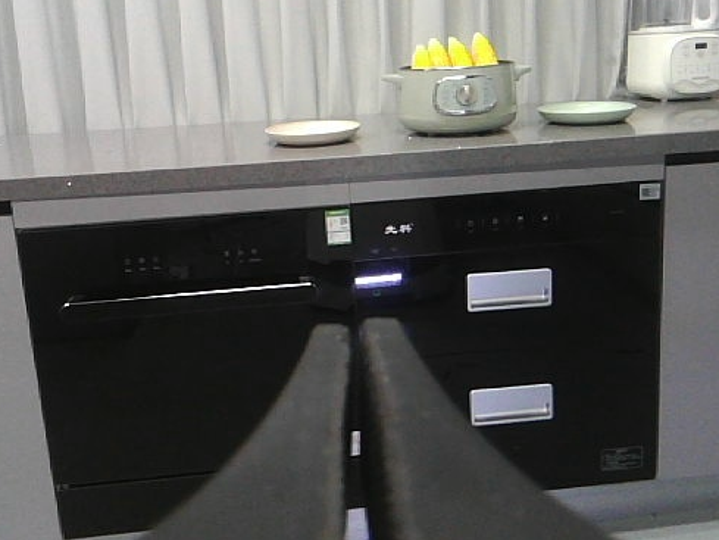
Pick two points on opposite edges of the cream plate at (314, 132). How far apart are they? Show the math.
Actual size ≈ 17.6 cm
Edges: (265, 132), (355, 132)
Size in the image = 355 − 265 = 90 px
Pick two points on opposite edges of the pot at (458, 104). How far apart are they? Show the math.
Actual size ≈ 12.2 cm
Edges: (456, 68), (460, 132)
Size in the image = √((460 − 456)² + (132 − 68)²) = 64 px
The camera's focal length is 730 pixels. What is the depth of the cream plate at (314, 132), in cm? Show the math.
Distance from the camera = focal length × actual size / size in the image = 730 × 17.6 / 90 = 142.8 cm
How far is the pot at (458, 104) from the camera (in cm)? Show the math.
Distance from the camera = focal length × actual size / size in the image = 730 × 12.2 / 64 = 139.2 cm
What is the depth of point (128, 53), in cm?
184.2
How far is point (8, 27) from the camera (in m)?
1.824
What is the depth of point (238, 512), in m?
0.068
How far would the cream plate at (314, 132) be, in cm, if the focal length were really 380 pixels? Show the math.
Distance from the camera = focal length × actual size / size in the image = 380 × 17.6 / 90 = 74.3 cm
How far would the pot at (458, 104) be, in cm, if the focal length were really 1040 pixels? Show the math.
Distance from the camera = focal length × actual size / size in the image = 1040 × 12.2 / 64 = 198.2 cm
